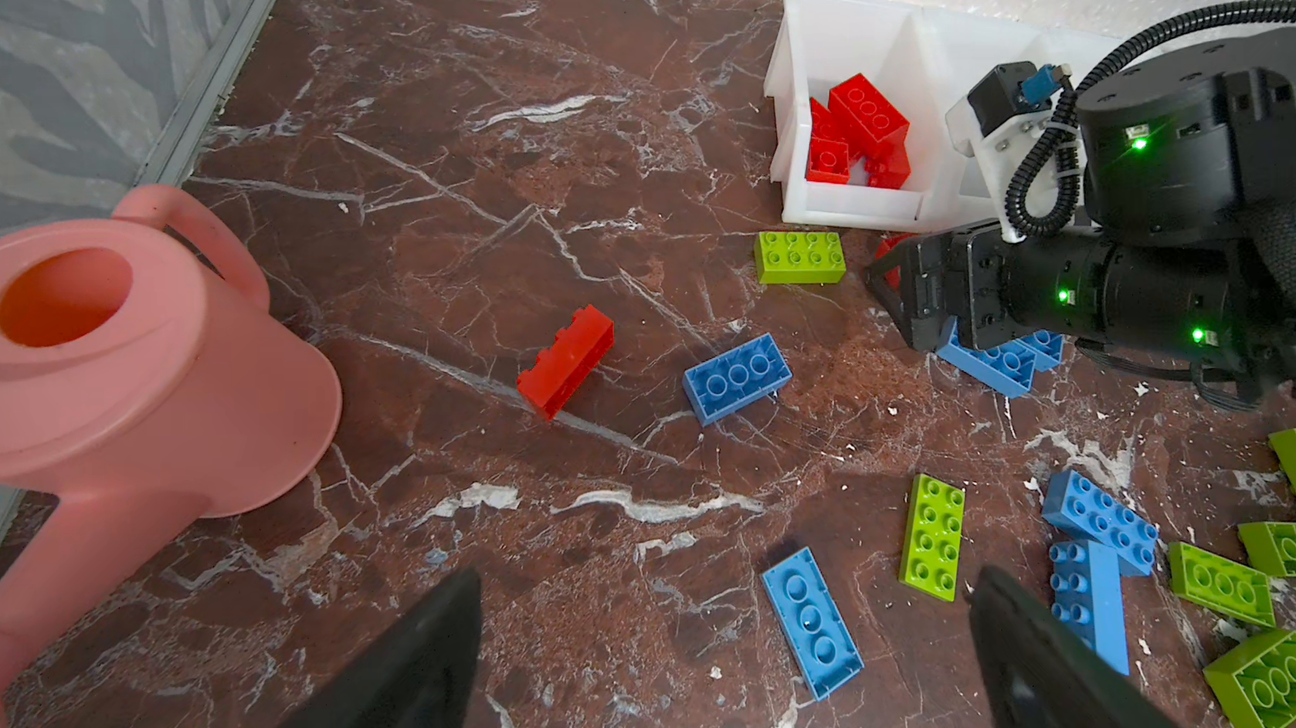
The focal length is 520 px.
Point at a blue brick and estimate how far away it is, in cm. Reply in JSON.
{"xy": [808, 613], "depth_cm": 29.7}
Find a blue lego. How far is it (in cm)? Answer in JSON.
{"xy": [1080, 507], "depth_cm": 34.2}
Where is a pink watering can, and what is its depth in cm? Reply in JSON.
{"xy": [164, 408], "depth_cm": 19.3}
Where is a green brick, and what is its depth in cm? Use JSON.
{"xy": [1266, 681], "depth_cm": 31.6}
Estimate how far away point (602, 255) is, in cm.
37.7
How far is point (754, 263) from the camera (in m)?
0.397
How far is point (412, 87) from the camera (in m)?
0.408
